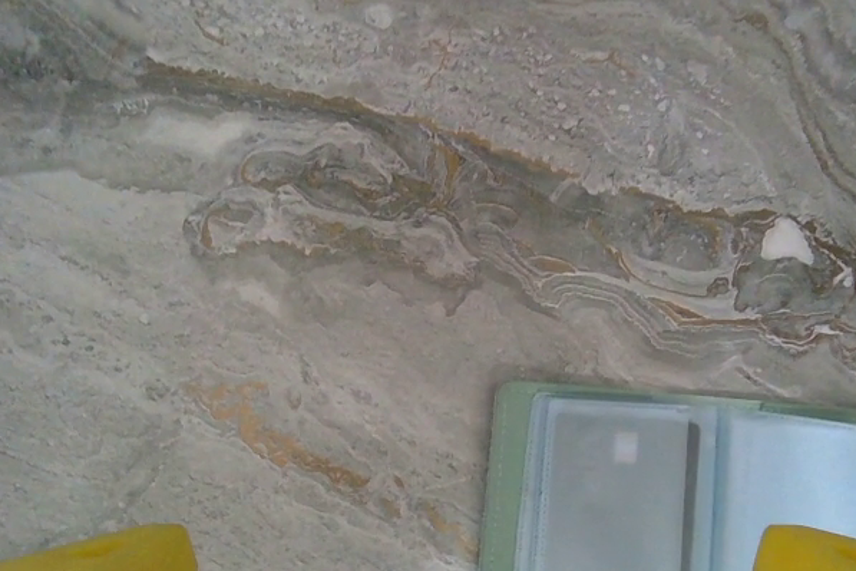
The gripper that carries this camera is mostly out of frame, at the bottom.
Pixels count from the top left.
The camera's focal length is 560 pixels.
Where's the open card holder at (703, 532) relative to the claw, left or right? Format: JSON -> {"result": "right"}
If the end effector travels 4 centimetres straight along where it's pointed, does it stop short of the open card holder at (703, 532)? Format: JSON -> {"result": true}
